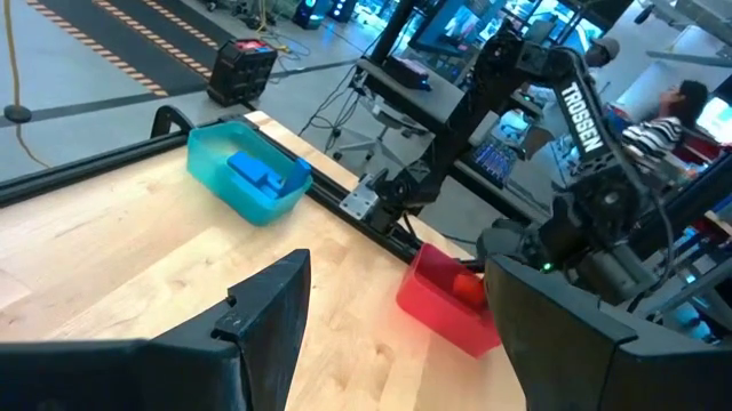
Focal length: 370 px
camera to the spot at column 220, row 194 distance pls 60.6 centimeters.
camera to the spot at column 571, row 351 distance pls 7.1 centimeters.
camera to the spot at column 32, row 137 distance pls 159.2 centimeters.
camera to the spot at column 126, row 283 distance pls 42.7 centimeters.
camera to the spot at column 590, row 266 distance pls 45.1 centimeters.
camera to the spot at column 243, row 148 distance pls 69.9 centimeters.
